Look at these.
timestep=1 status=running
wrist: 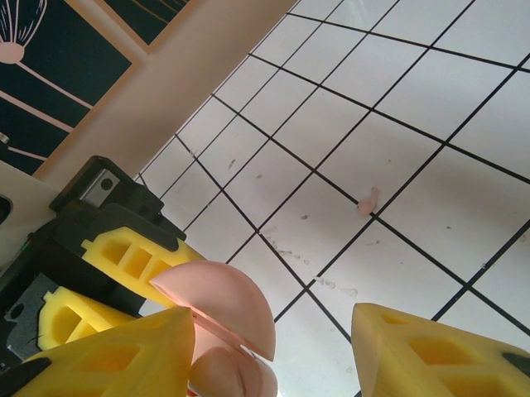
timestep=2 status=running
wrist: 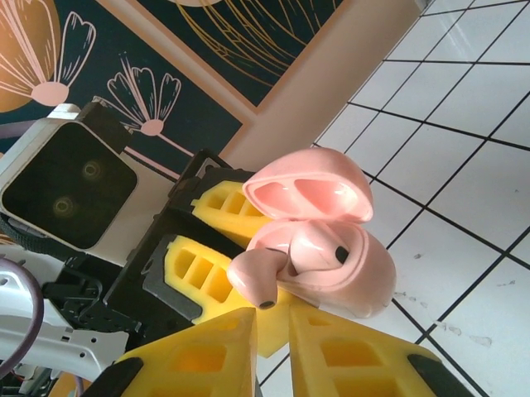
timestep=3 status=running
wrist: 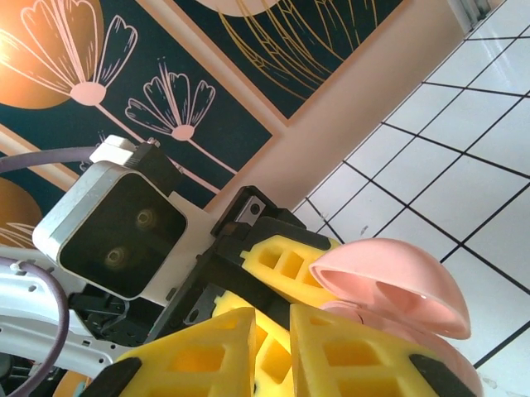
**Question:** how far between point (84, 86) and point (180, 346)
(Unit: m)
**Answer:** 0.61

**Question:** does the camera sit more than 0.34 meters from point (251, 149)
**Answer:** Yes

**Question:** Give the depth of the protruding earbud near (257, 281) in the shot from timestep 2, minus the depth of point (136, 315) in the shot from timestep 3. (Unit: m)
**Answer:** -0.17

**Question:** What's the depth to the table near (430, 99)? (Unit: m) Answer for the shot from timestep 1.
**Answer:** 0.35

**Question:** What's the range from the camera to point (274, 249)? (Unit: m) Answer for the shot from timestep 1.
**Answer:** 0.37

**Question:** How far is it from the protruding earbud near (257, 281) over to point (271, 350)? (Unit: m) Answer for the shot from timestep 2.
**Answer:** 0.03

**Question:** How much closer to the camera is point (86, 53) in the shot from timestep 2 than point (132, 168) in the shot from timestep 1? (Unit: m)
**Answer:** 0.11

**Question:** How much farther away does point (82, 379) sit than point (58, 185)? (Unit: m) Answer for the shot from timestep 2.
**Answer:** 0.25

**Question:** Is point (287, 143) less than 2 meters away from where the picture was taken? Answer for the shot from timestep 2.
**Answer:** Yes

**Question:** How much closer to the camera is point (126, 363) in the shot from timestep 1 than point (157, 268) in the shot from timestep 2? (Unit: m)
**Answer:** 0.06

